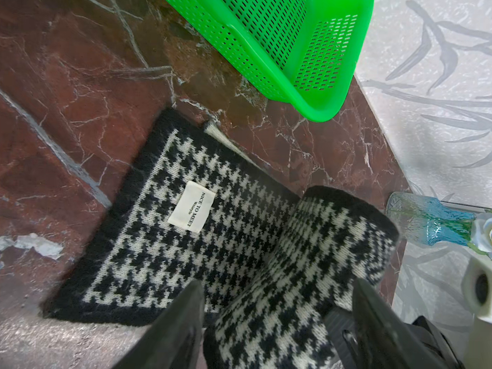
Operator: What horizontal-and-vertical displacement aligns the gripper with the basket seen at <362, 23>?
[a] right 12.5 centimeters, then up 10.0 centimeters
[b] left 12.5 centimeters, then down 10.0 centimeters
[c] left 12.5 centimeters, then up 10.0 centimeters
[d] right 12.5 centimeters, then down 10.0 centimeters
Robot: a
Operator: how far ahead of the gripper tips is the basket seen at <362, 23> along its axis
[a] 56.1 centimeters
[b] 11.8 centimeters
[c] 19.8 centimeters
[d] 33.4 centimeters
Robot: d
